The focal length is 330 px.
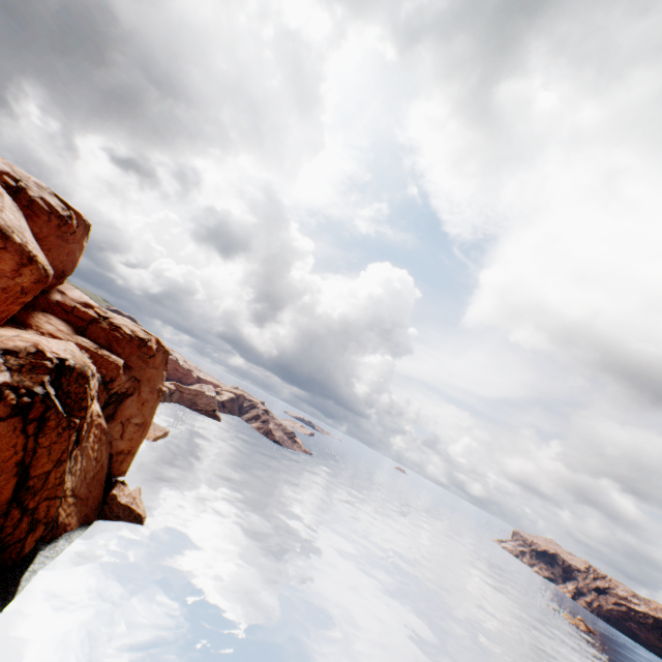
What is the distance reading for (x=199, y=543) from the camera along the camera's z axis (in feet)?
136

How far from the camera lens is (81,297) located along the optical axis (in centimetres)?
4331

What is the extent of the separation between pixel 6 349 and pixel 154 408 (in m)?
28.4

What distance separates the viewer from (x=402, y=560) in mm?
74812

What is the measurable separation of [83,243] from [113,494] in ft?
96.6

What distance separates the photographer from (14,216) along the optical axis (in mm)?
27875

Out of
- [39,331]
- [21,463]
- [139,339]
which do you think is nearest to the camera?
[21,463]

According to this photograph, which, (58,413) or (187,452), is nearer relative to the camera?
(58,413)

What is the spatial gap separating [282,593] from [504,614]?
63753 mm

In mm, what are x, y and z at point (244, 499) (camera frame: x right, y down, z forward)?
(-16292, 31707, 62438)

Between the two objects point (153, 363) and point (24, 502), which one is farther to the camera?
point (153, 363)

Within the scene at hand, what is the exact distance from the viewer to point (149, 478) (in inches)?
2015

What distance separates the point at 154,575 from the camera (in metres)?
32.4

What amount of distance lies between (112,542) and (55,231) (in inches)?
1267

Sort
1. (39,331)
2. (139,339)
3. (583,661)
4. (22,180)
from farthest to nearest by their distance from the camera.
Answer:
1. (583,661)
2. (139,339)
3. (39,331)
4. (22,180)

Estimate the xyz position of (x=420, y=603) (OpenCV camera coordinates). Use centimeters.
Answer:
(1548, 4714, 5725)

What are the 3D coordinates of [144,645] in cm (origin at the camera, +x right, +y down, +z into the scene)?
(-1415, 2386, 2508)

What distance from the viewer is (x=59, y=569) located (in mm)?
27750

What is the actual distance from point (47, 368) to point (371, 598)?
53057 mm

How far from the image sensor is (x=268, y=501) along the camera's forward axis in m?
67.8

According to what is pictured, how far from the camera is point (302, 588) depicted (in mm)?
43375

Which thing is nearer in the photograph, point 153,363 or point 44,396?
point 44,396

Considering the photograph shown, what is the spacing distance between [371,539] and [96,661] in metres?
66.5
